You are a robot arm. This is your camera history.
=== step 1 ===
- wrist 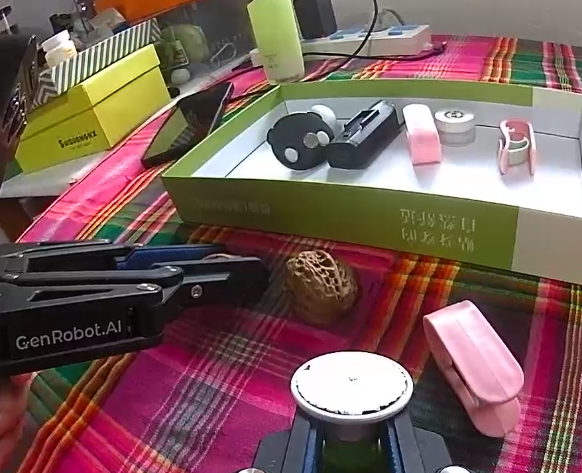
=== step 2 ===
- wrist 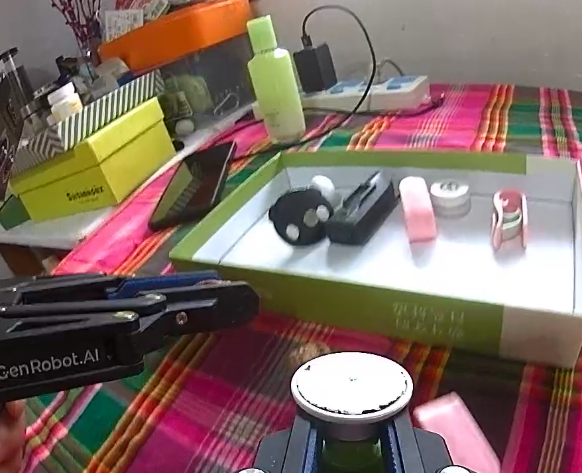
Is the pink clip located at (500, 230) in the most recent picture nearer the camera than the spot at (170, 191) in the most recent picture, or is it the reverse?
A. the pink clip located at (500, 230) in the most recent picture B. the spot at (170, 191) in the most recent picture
A. the pink clip located at (500, 230) in the most recent picture
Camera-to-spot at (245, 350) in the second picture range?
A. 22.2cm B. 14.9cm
A. 22.2cm
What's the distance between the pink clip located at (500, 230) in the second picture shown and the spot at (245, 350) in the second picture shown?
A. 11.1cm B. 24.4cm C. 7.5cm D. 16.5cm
D. 16.5cm
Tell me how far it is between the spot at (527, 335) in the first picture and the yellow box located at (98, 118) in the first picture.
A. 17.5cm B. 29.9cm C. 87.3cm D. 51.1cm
D. 51.1cm
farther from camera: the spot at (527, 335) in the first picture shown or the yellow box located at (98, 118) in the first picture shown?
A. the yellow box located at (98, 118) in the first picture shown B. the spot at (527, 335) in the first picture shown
A. the yellow box located at (98, 118) in the first picture shown
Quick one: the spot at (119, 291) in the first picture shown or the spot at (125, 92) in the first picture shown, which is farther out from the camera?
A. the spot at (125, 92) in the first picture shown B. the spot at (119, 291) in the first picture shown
A. the spot at (125, 92) in the first picture shown
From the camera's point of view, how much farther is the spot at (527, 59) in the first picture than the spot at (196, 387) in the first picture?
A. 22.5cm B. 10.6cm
A. 22.5cm
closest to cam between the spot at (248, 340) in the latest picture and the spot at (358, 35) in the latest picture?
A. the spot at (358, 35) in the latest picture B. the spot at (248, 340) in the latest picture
B. the spot at (248, 340) in the latest picture
